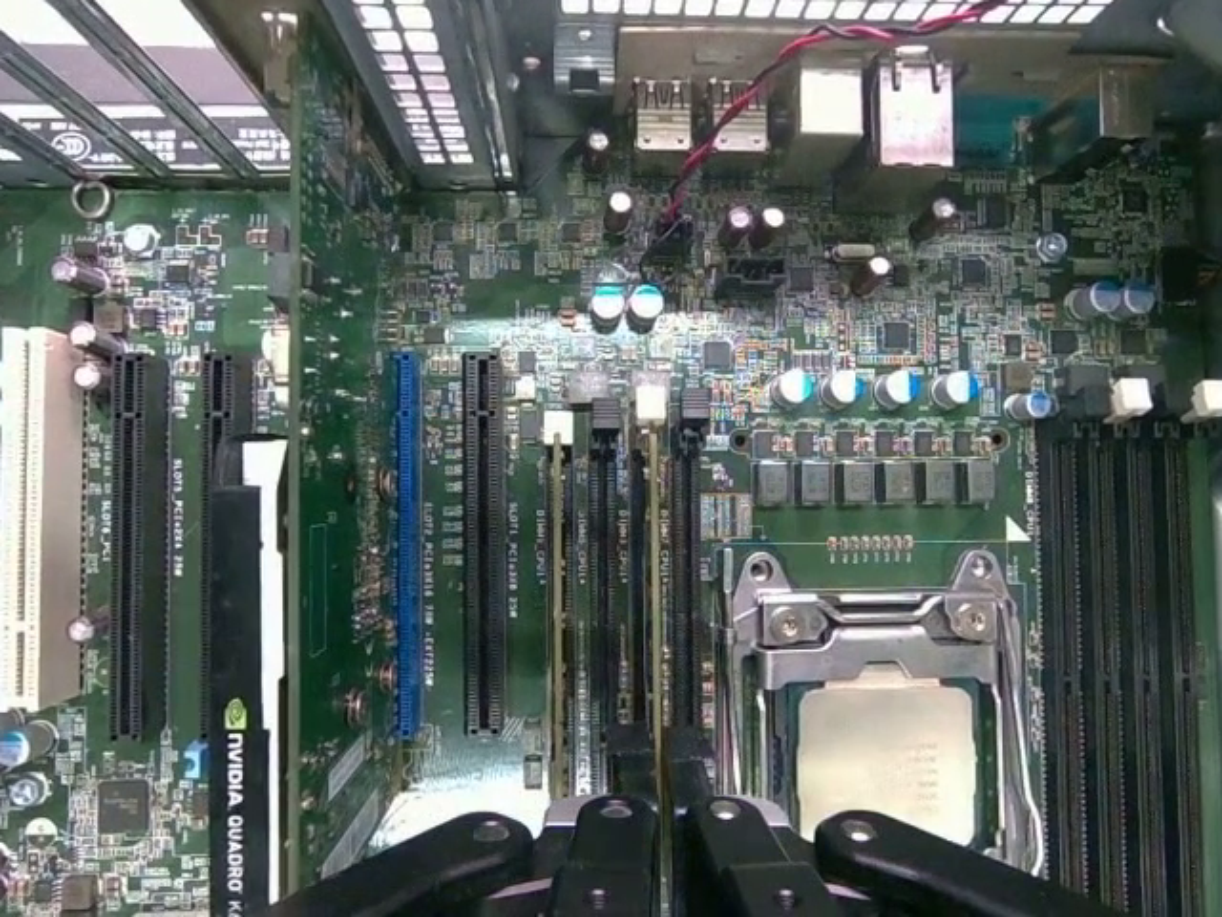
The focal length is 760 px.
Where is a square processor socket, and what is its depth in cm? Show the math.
Position in the image: (883, 705)
Opposite edges: (799, 749), (976, 756)
Apparent span = √((976 − 799)² + (756 − 749)²) = 177 px
True span ≈ 4.3 cm
Distance = focal length × true span ÷ apparent span = 760 × 4.3 ÷ 177 = 18.5 cm
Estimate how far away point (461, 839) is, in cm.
10.4
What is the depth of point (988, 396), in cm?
19.2
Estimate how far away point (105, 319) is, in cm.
18.0
